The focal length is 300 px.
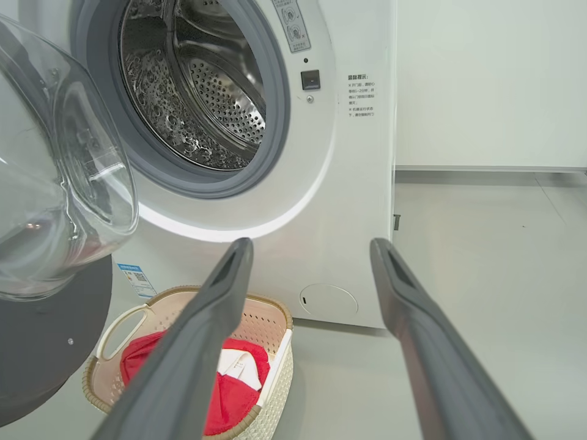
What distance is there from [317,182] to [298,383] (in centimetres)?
35.5

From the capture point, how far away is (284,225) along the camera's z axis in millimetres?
468

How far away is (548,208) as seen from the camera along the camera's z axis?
82.8 cm

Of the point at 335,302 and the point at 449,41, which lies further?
the point at 449,41

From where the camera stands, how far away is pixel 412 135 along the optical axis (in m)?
0.932

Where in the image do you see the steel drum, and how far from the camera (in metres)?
(202, 104), 0.755 metres

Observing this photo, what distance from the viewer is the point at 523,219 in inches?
31.71

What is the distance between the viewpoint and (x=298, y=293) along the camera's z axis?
0.556 metres

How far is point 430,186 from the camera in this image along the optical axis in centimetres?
101.7

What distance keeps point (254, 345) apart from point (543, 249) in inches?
28.21

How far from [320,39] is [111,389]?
55.1 cm

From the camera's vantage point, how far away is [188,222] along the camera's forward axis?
552mm

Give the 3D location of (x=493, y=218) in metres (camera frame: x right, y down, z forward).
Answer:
(0.559, -0.004, 0.830)

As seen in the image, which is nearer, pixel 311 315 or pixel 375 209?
pixel 375 209

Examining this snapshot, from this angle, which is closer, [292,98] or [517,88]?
[292,98]

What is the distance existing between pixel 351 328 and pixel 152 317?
14.73 inches

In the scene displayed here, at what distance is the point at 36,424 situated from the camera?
53.2 cm

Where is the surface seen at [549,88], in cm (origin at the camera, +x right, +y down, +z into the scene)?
(66.6, -34.4, 75.0)
